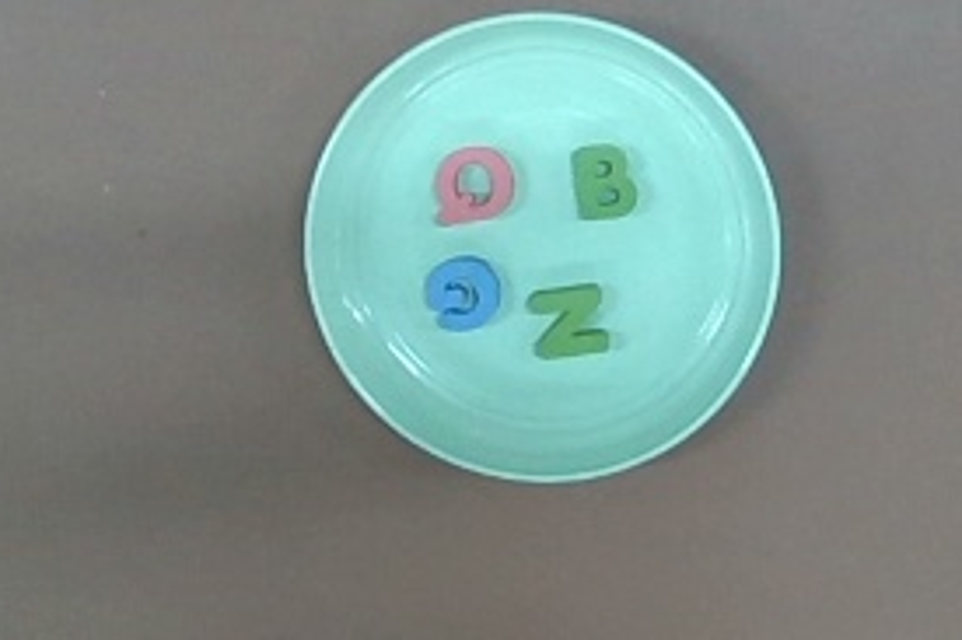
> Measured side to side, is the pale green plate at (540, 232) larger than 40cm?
no
